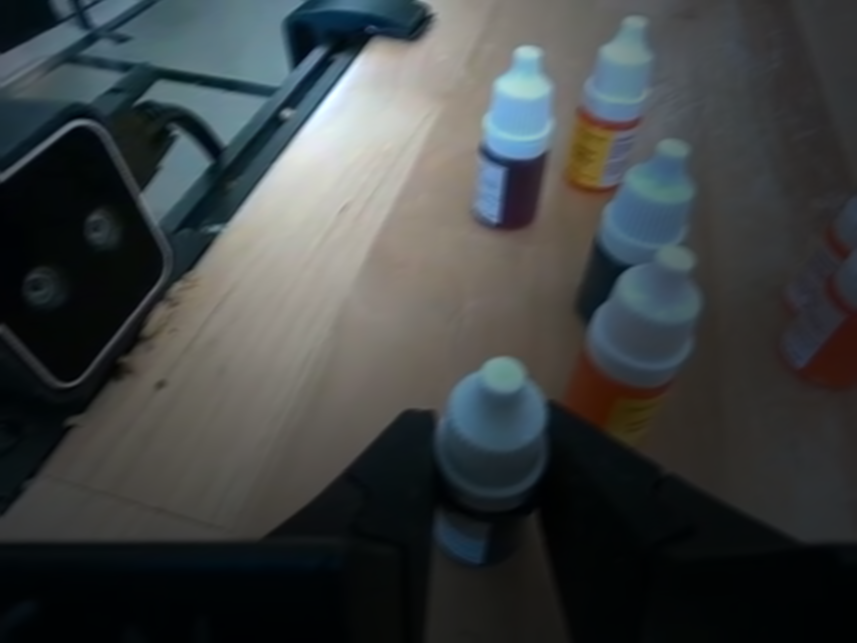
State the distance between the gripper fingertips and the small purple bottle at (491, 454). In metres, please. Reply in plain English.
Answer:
The small purple bottle at (491, 454) is 0.030 m away.
